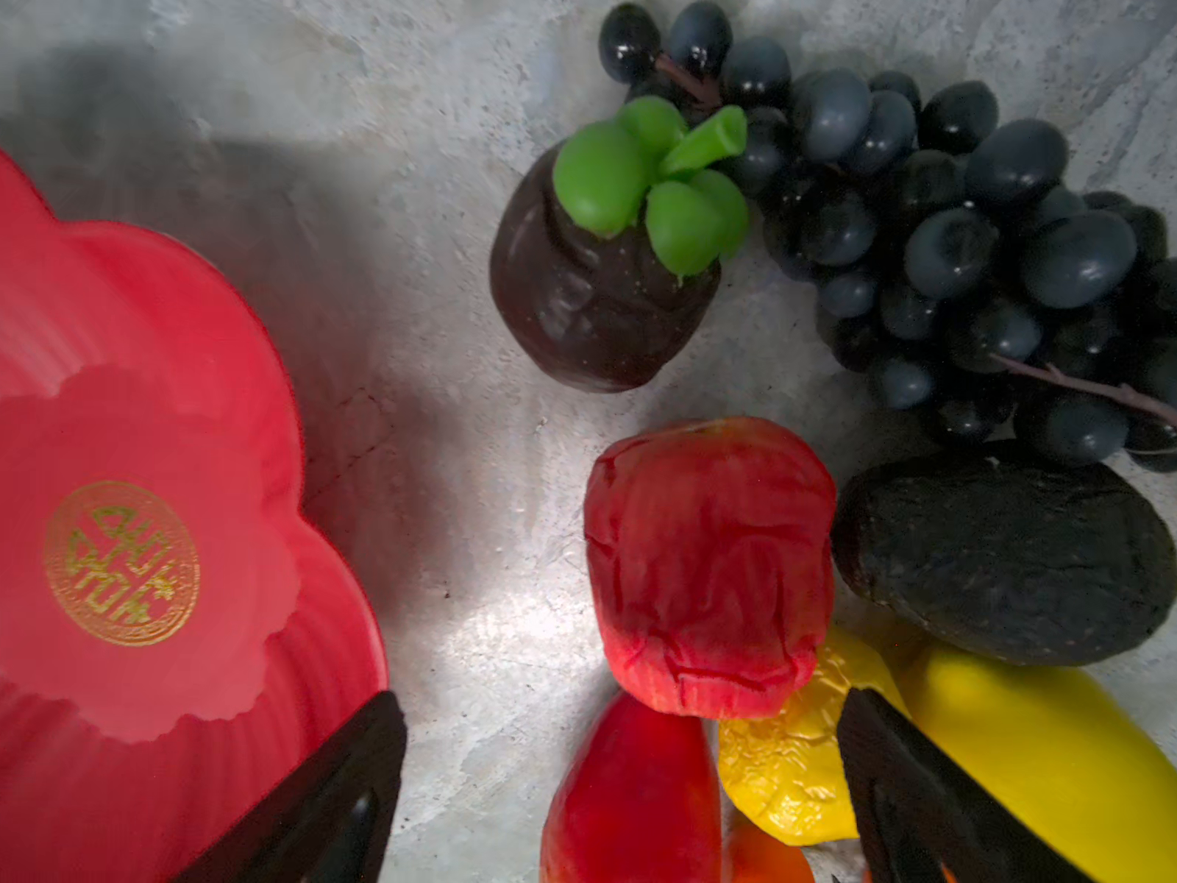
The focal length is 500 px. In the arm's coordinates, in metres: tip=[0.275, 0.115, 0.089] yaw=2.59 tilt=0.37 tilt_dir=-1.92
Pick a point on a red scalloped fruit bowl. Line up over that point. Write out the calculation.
Red scalloped fruit bowl: pixel (137, 636)
Spot straight below the gripper: (623, 651)
Offset right in the image: about -0.187 m
Offset up in the image: about -0.030 m (measured parallel to the ground, though from here the point appears above the landing spot)
Image right, in the arm's axes = (cos(yaw), sin(yaw)) = (cos(2.59), sin(2.59)) = (-0.852, 0.524)
Image up, in the arm's axes = (-sin(yaw), cos(yaw)) = (-0.524, -0.852)
Move = offset right * image right + offset up * image up = -0.187 * (-0.852, 0.524) + (-0.030) * (-0.524, -0.852) = (0.175, -0.072) m
Target = tip + move = (0.275, 0.115) + (0.175, -0.072) = (0.450, 0.043) m
Length of the move = sqrt(0.175^2 + (-0.072)^2) = 0.189 m
Already lined up (within 0.02 m)? 0.189 >= 0.02, so no
